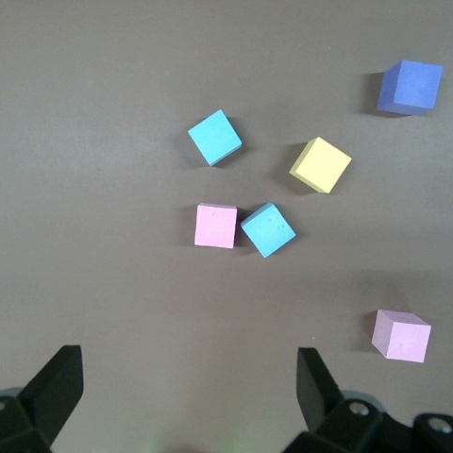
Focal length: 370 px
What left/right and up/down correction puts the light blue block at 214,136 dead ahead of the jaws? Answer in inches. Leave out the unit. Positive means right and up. (+0.5, +6.6)
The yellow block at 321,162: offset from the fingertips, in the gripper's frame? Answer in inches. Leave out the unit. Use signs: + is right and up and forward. (+6.7, +5.1, +15.3)
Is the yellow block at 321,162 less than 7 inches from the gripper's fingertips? no
